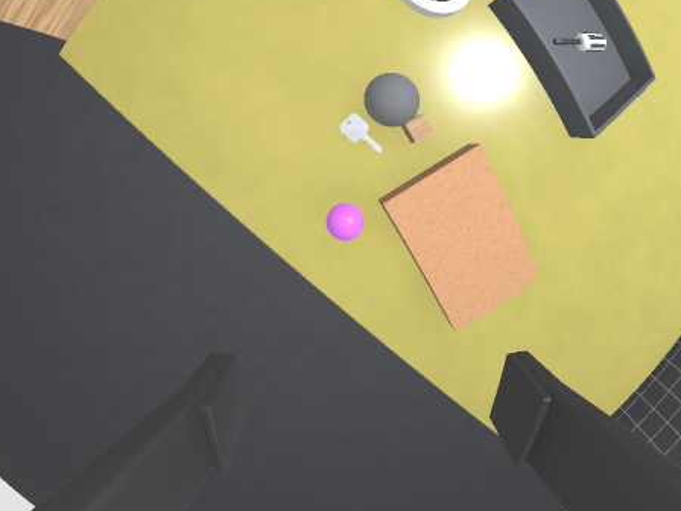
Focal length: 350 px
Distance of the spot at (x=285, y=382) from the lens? roughly 1.369 m
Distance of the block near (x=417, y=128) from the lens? roughly 0.339 m
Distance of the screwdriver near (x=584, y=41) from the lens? roughly 0.304 m
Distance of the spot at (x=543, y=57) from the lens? roughly 0.304 m
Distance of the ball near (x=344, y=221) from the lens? roughly 0.348 m
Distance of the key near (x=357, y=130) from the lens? roughly 0.355 m
